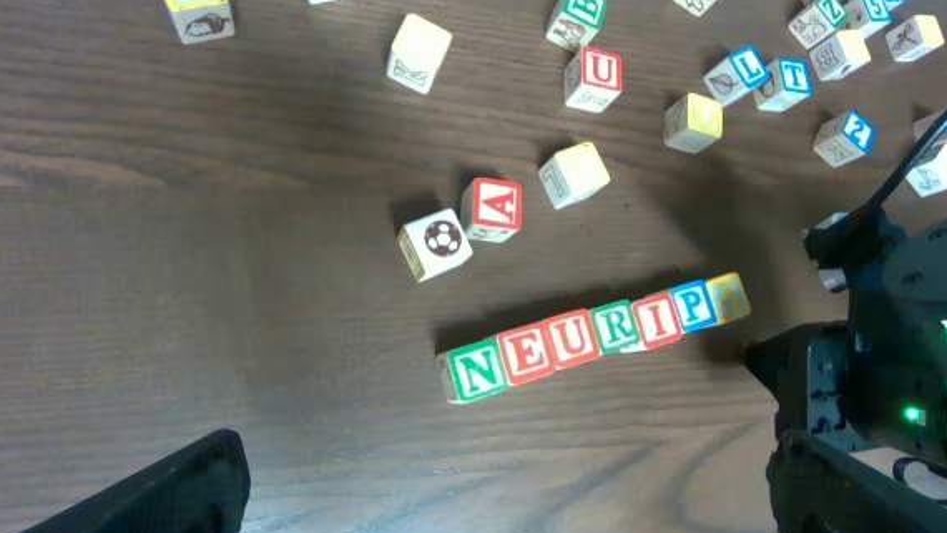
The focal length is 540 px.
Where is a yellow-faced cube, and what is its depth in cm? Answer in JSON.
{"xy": [693, 115], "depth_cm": 38.5}
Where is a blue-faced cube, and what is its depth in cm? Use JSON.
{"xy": [786, 88], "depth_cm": 42.4}
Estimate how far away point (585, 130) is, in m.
0.388
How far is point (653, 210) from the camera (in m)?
0.393
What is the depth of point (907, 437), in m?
0.254
